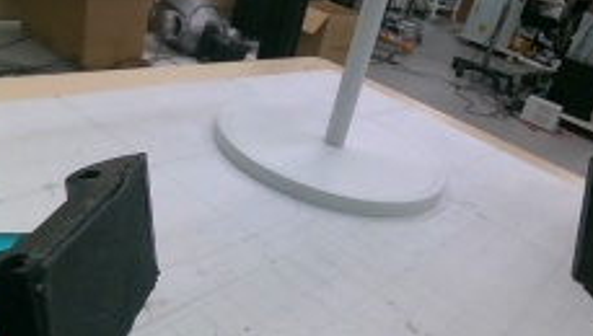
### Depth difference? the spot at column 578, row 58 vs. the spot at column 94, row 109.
299.9 cm

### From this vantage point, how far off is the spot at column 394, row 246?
39.0 cm

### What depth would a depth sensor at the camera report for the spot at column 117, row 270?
8.9 cm

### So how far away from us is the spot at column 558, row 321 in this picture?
35.8 cm

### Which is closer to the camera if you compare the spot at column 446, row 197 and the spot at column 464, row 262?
the spot at column 464, row 262

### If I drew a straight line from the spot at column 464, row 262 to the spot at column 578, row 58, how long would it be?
356.8 cm

